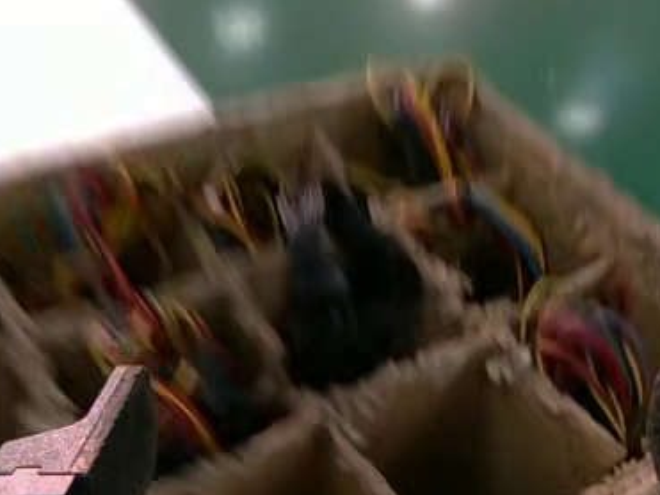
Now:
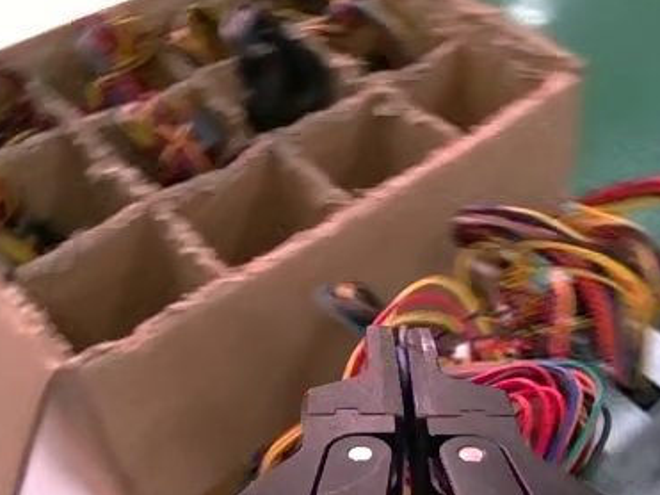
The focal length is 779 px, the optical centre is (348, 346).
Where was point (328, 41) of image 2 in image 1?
[424, 246]
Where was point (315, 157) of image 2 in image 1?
[382, 432]
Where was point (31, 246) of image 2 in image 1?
out of view
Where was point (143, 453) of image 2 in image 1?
out of view
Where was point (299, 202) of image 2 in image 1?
out of view
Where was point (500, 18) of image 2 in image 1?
out of view
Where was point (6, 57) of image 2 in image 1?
out of view
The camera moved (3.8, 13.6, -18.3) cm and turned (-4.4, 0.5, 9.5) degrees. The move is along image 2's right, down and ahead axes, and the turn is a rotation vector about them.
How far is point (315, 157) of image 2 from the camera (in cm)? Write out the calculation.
In image 1: (382, 432)
Lens distortion: small
Corrected for the turn = (382, 432) rotated by (4.4, -0.5, -9.5) degrees = (384, 366)
Shift in y = 366 − 157 = 209 px
Pixels from centre = 366 − 346 = 20 px
Depth = (focal length × move down − pixels from centre × move ahead) ÷ shift = (779 × 13.6 − 20 × (-18.3)) ÷ 209 = (10594.4 − (-366)) ÷ 209 = 10960.4 ÷ 209 = 52.4 cm
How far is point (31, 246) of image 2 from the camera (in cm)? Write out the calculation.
In image 1: out of view, so can't triangulate
Depth by eye ≈ 44.4 cm
